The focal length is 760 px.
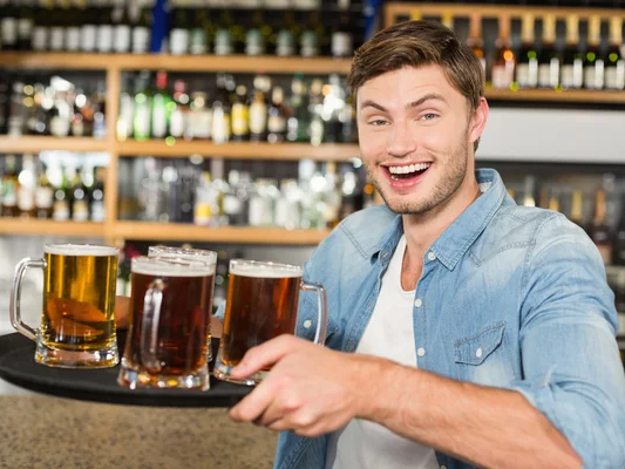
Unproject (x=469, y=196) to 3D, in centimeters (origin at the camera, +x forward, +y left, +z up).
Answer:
(137, -28, 7)

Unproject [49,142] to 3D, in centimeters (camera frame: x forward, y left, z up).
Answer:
(331, 114, 40)

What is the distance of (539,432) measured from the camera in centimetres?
81

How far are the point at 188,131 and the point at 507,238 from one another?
2360mm

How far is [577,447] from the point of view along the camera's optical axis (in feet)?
2.63

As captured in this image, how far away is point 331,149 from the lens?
3190mm

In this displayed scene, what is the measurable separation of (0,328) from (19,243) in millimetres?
512

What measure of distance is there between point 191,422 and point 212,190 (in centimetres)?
197

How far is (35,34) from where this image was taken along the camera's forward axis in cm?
335

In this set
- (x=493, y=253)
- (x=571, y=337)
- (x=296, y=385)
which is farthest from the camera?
(x=493, y=253)

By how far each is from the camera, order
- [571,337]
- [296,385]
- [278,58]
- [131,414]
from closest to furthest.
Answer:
[296,385]
[571,337]
[131,414]
[278,58]

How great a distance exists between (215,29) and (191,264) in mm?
2887

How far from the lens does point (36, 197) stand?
3.45 meters

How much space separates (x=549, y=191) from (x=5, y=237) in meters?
2.57

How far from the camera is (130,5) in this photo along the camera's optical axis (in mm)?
3558

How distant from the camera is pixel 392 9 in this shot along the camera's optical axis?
10.5 ft

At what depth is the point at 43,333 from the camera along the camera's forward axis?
3.10 ft

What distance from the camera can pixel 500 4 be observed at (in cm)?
338

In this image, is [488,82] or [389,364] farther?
[488,82]

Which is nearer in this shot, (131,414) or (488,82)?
(131,414)

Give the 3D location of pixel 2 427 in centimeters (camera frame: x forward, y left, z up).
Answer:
(140, 57, -35)

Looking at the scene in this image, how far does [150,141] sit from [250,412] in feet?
8.76
